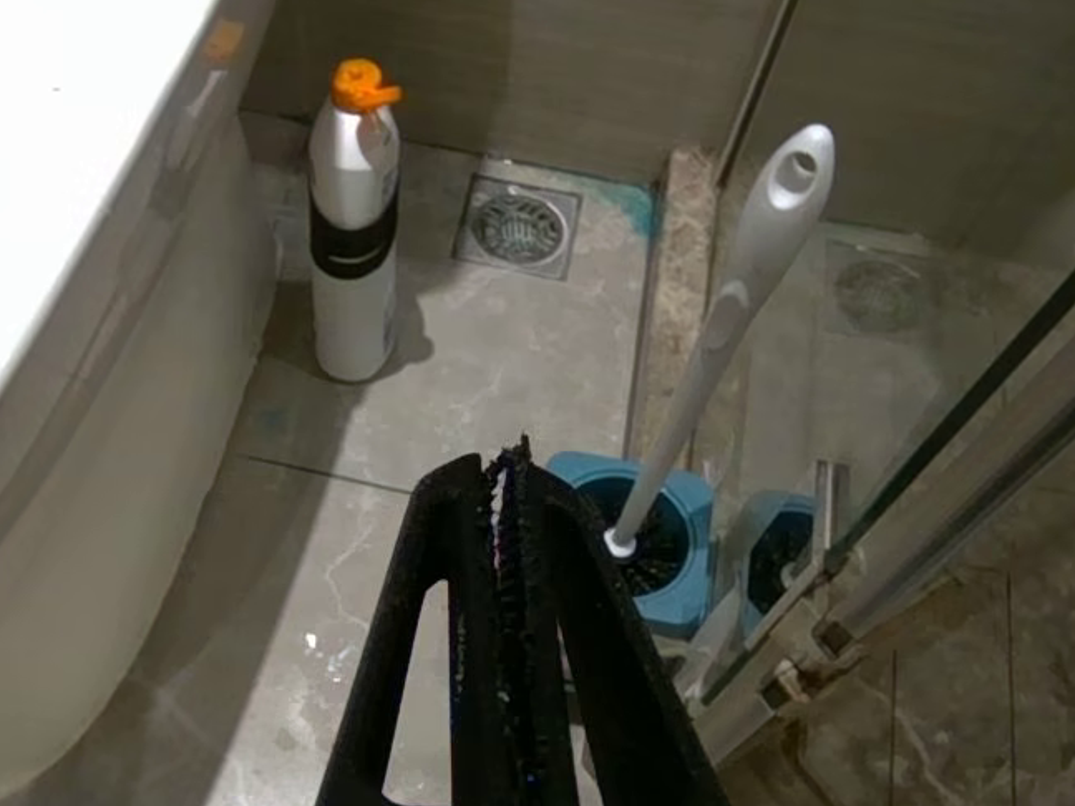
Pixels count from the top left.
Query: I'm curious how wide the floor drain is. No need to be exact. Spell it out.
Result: Ten centimetres
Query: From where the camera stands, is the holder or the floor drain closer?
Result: The holder
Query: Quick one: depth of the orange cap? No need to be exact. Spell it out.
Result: Sixty-three centimetres
